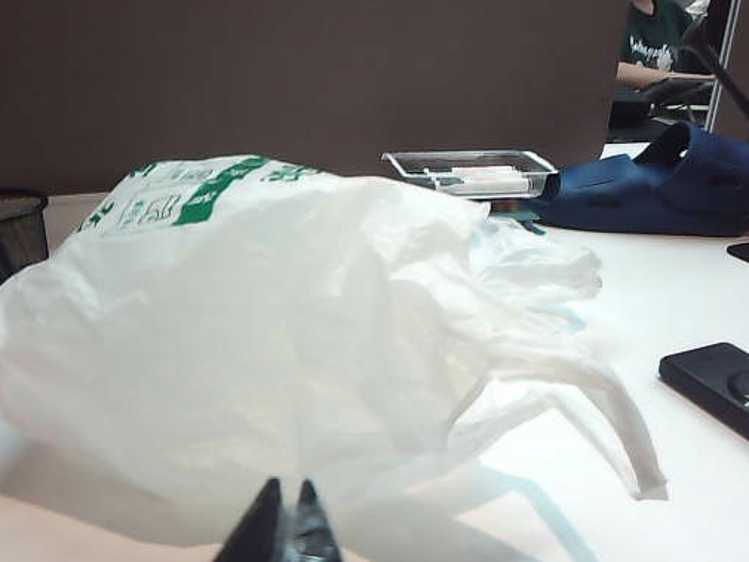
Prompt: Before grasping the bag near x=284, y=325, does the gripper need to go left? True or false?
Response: True

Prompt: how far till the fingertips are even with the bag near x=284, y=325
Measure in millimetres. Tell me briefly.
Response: 203 millimetres from the fingertips.

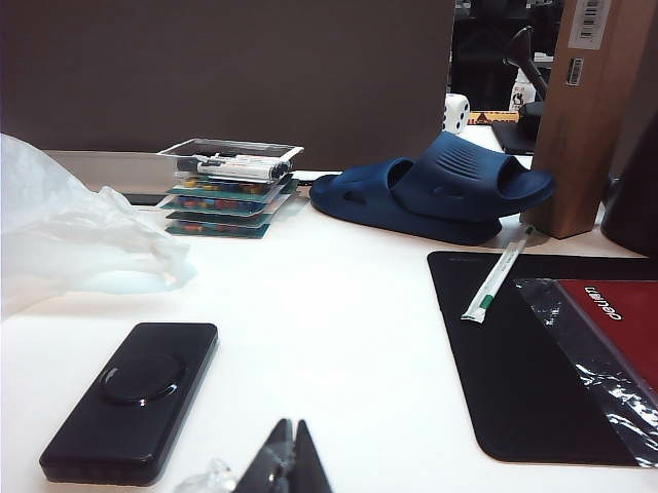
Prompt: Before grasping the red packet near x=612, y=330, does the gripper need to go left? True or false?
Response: False

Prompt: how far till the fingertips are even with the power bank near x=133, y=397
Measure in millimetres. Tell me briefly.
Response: 146 millimetres from the fingertips.

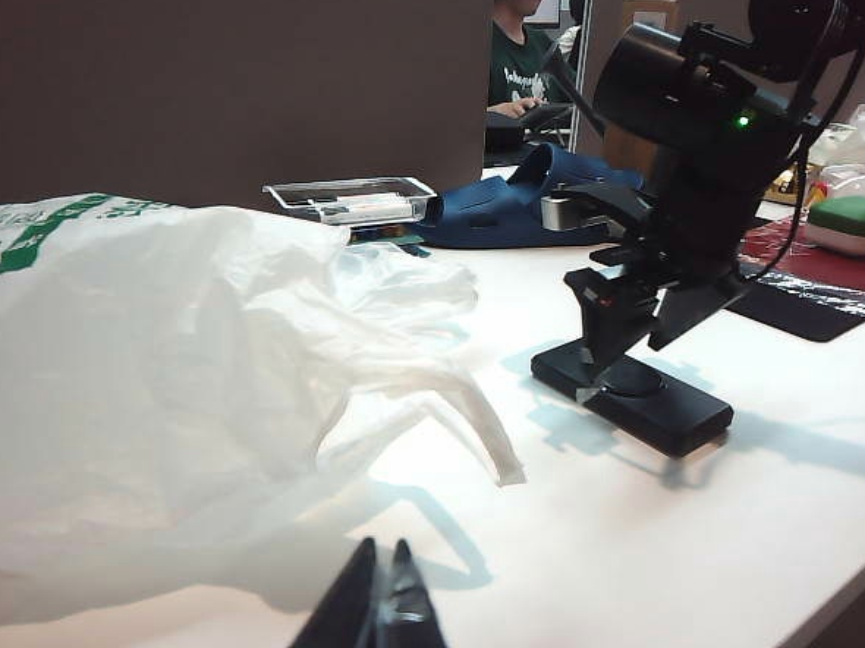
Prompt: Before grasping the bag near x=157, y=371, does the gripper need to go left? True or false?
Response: True

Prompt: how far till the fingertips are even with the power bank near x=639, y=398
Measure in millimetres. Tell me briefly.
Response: 319 millimetres from the fingertips.

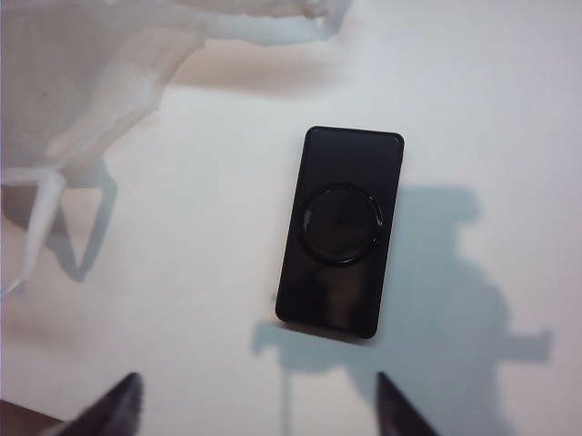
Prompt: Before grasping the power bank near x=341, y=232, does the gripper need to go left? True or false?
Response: False

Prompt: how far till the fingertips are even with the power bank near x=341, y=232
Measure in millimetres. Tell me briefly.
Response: 171 millimetres from the fingertips.

